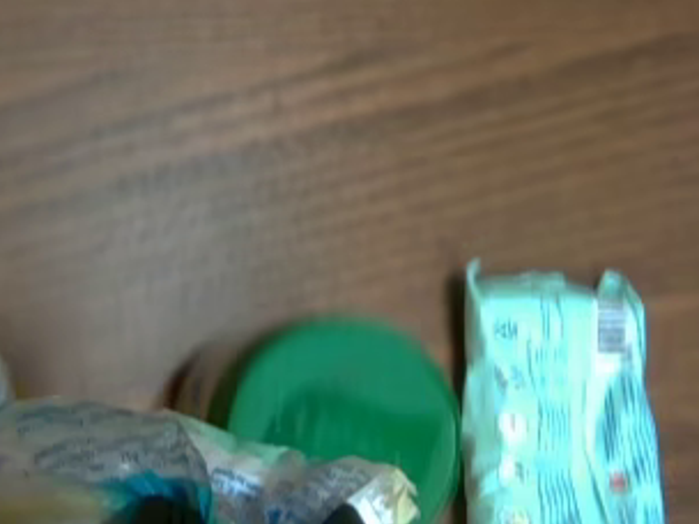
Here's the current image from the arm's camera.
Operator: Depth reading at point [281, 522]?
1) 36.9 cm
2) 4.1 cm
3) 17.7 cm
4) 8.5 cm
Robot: 4
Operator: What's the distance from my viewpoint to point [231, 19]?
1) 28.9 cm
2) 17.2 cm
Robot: 1
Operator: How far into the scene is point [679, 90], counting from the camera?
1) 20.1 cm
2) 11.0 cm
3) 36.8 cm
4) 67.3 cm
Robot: 3
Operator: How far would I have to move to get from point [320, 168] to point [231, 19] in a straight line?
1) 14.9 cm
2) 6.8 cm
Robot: 2
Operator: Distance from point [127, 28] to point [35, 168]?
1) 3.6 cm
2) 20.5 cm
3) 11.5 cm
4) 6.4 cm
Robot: 4
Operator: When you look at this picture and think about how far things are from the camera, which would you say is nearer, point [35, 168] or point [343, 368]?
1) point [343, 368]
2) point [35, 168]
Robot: 1
